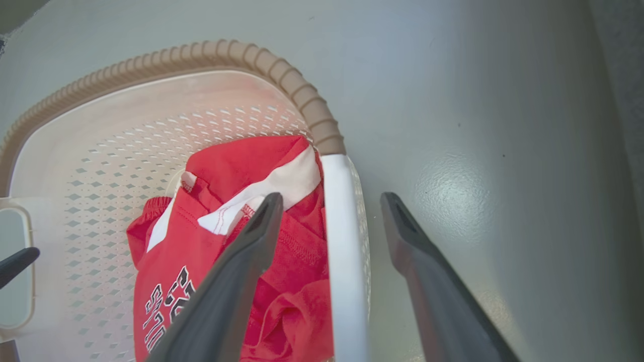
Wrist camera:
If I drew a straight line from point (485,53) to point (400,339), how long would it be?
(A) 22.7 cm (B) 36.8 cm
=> (A) 22.7 cm
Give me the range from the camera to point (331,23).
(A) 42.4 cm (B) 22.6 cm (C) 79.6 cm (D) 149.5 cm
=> (B) 22.6 cm
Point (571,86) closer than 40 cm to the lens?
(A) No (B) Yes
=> (B) Yes
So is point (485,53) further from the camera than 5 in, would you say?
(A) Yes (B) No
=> (A) Yes
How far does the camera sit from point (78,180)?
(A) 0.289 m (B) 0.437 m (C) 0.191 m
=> (C) 0.191 m
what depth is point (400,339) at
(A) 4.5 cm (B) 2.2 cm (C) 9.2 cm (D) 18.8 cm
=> (D) 18.8 cm
